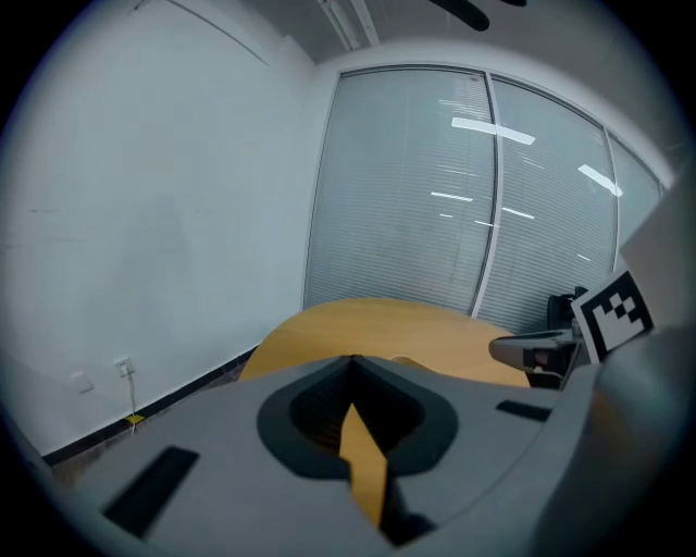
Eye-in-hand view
Query: If you measured from the camera, would the surface at 297,302 or the surface at 480,165 be closer?
Result: surface at 480,165
Query: How much further from the lens than the surface at 251,160 is the surface at 295,244 in cm? A rough figure will do.
Result: 34
Query: What's the range from the camera to the surface at 433,169 in cm? A rough figure will do.
Result: 71
Query: Depth of the surface at 477,183 from the viewer in cm? A rough figure will do.
Result: 65
Query: How far would I have to move to get from the surface at 433,169 to the surface at 477,183 in a straight line in cm? A rough figure will do.
Result: 24
